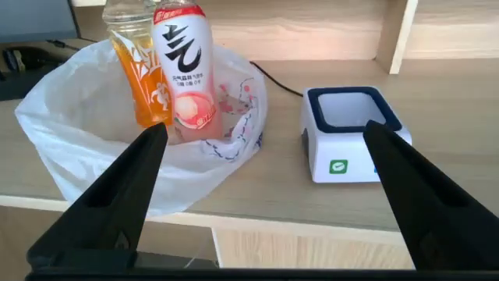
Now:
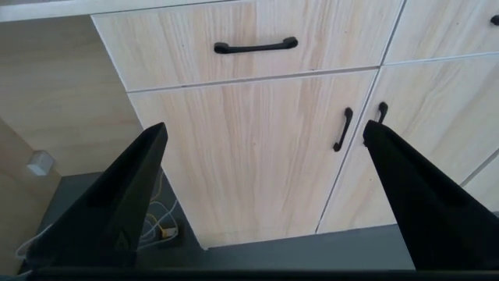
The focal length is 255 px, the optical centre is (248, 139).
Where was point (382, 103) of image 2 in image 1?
out of view
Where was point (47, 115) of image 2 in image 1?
hidden
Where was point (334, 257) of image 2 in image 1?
out of view
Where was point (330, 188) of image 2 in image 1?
out of view
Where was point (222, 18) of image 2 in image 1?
[394, 253]
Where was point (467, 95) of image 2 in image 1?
out of view
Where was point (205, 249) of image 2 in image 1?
out of view
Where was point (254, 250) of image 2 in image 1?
out of view
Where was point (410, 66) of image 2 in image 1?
out of view
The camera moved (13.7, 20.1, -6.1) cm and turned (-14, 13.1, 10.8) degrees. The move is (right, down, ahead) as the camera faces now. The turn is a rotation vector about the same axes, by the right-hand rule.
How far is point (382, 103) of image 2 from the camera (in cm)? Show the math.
Match in image 1: out of view, so can't triangulate
Estimated depth ≈ 55.8 cm
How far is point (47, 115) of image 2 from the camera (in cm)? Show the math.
Match in image 1: hidden, so can't triangulate
Estimated depth ≈ 103.1 cm
